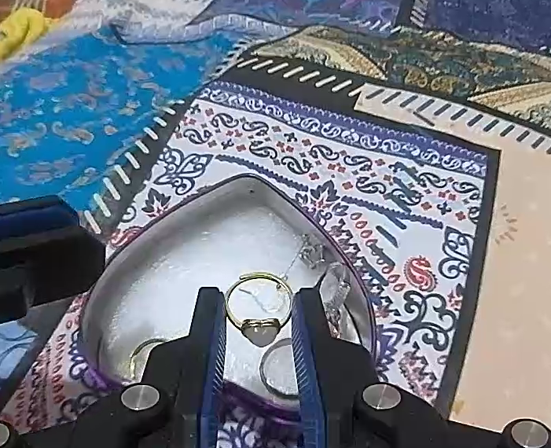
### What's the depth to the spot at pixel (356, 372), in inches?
About 3.6 inches.

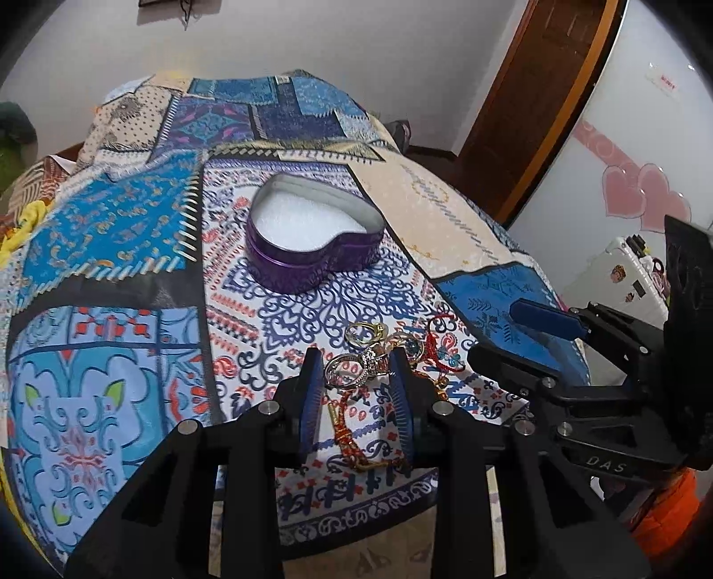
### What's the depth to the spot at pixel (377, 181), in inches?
About 12.4 inches.

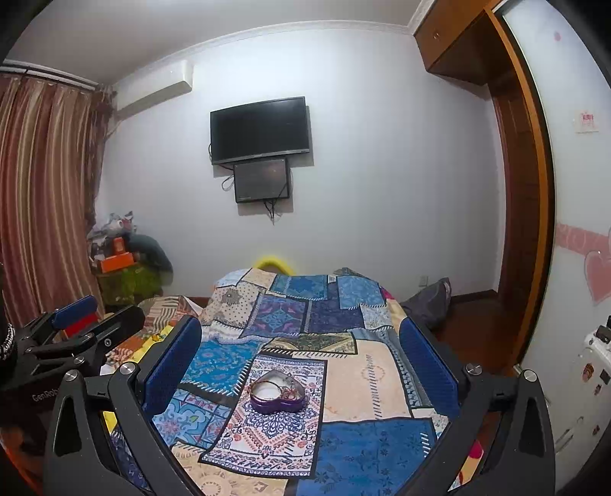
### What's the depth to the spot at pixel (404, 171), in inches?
About 61.5 inches.

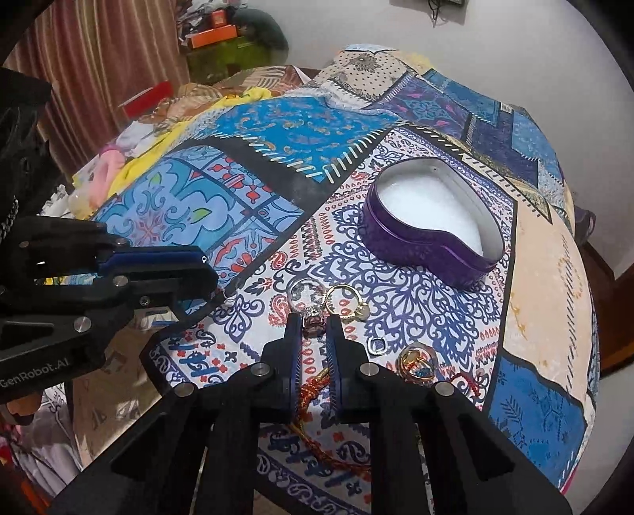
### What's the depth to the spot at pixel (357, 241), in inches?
About 6.1 inches.

